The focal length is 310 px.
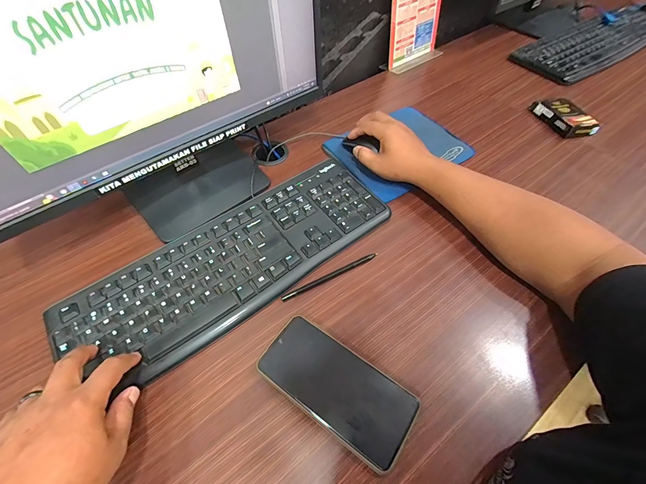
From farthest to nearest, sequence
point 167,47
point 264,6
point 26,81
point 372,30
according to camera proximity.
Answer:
point 372,30 → point 264,6 → point 167,47 → point 26,81

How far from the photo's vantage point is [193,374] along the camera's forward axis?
34.5 centimetres

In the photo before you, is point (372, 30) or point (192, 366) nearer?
point (192, 366)

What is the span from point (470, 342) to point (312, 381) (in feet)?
0.611

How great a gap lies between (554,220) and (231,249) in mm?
392

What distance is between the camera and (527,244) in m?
0.366

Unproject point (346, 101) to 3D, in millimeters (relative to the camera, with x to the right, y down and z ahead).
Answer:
(51, -305, 675)

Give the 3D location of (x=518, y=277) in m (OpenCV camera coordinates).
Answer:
(0.250, 0.045, 0.398)

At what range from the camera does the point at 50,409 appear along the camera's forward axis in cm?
24.3

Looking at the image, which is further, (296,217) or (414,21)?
(414,21)

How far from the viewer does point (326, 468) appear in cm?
29.4

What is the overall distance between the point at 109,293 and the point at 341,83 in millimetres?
610

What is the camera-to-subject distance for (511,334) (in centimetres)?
36.6

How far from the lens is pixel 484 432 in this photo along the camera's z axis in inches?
12.08

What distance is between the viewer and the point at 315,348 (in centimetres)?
34.6

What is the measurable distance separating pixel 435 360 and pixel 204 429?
255 mm

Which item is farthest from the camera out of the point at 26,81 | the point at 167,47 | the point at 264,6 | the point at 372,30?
the point at 372,30

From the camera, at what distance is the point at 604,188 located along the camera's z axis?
1.636ft

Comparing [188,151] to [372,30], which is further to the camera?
[372,30]

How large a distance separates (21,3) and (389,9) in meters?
0.602

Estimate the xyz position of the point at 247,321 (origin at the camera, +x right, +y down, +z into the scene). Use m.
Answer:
(-0.091, 0.095, 0.374)

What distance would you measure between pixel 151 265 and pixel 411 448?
1.197ft

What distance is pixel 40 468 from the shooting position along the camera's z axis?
214 millimetres
